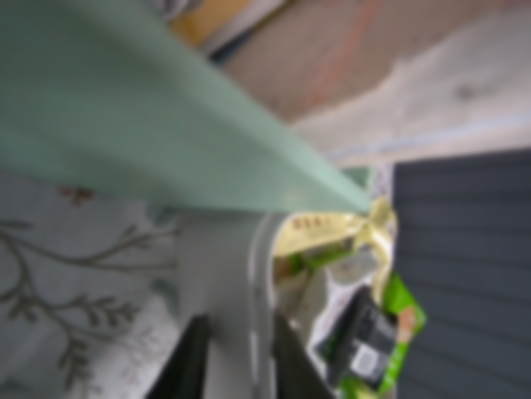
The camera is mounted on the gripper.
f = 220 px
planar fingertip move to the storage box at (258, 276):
Right: 0.8 cm; up: 2.7 cm.
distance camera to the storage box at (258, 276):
8.2 cm.
